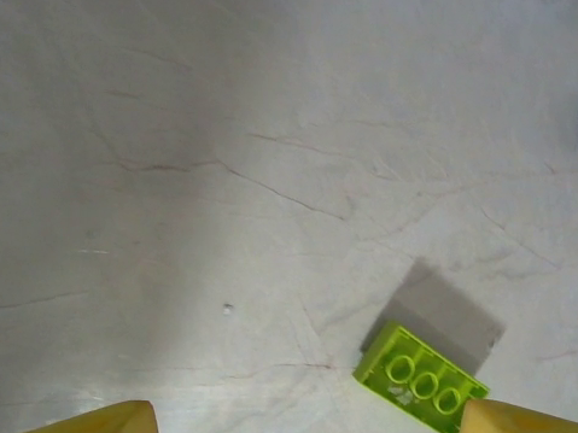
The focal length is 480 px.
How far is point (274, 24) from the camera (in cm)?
18.7
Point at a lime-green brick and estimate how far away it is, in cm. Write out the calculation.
Pixel: (401, 367)
Endpoints: (402, 409), (438, 355)
Size in the image = √((438 − 402)² + (409 − 355)²) = 65 px
Physical size ≈ 3.0 cm
Distance = focal length × physical size / size in the image = 480 × 3.0 / 65 = 22.2 cm
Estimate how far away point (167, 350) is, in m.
0.193
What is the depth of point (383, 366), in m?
0.211
